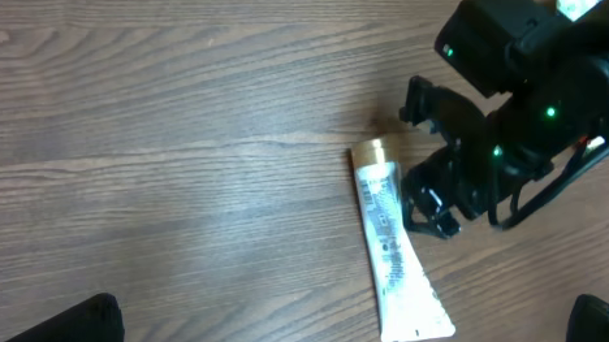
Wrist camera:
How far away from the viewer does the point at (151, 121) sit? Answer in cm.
42.1 centimeters

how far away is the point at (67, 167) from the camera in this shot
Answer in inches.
15.8 inches

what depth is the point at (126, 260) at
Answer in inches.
15.8 inches

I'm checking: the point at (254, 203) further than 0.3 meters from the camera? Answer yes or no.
yes

